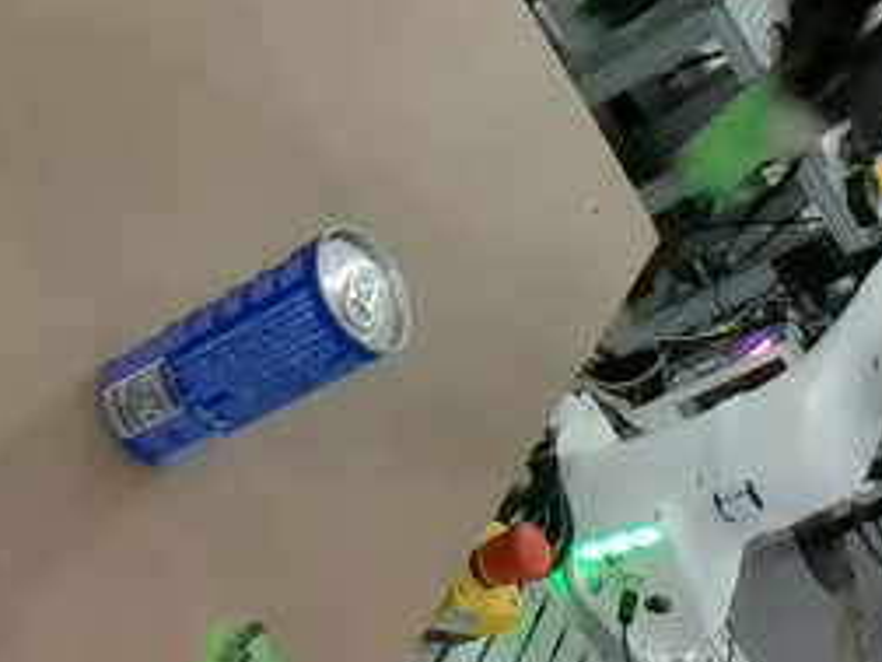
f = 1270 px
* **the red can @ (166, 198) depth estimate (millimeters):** Not in this picture.
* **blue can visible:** Y.
